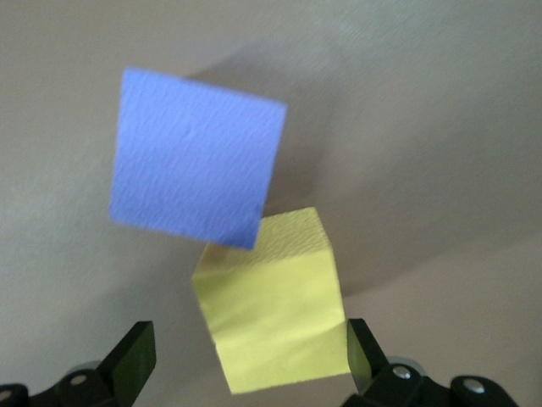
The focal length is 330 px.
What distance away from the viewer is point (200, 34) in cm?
16.5

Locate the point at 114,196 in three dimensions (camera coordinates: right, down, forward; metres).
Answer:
(-0.061, -0.003, 0.126)

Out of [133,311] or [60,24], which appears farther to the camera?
[133,311]

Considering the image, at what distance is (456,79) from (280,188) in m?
0.109

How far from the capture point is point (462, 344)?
0.212 metres

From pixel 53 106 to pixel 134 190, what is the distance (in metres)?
0.094

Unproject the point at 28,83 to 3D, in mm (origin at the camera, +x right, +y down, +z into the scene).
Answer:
(-129, -64, 171)

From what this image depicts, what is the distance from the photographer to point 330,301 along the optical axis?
0.449 ft

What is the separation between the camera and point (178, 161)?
0.122 metres

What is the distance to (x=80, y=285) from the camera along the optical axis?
0.659 ft

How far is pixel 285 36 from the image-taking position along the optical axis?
16.5cm

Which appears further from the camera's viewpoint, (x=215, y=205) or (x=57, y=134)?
(x=57, y=134)

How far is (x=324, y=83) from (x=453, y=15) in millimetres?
71

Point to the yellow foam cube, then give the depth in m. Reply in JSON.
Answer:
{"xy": [271, 297], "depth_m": 0.136}

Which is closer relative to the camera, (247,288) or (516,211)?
(247,288)

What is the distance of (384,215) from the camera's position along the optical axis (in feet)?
0.623

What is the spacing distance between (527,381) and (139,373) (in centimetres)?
24.7

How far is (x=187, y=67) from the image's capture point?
0.169 metres
